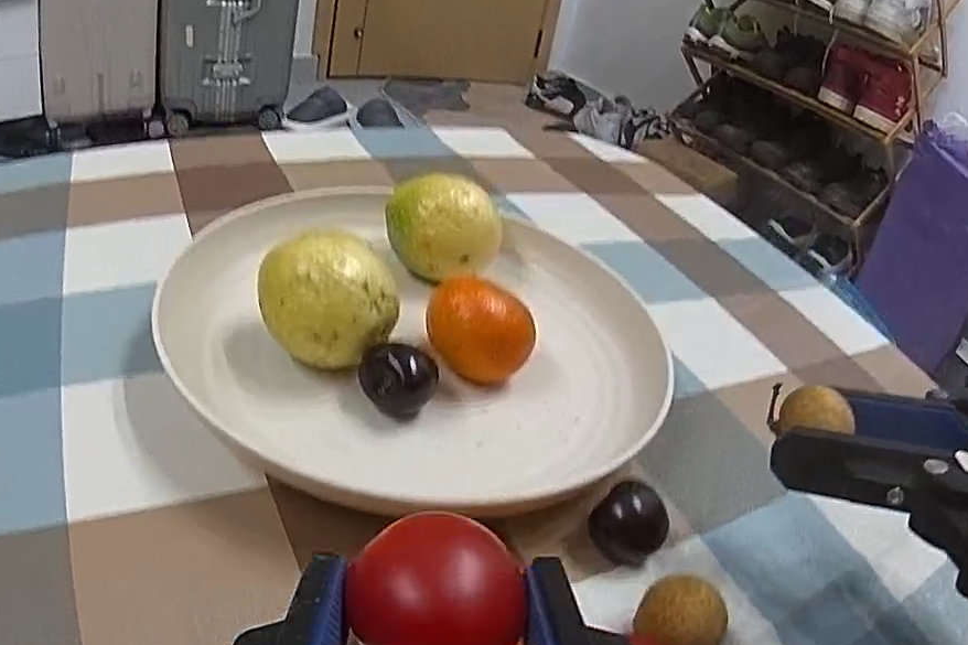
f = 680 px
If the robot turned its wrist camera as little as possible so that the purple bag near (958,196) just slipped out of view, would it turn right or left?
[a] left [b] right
[a] left

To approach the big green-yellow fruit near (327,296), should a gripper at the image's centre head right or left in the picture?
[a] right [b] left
[b] left

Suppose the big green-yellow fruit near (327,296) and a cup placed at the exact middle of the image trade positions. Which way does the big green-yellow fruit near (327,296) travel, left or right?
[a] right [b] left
[a] right

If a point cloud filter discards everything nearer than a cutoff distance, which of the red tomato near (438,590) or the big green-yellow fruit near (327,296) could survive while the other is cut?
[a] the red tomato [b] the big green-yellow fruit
[b] the big green-yellow fruit

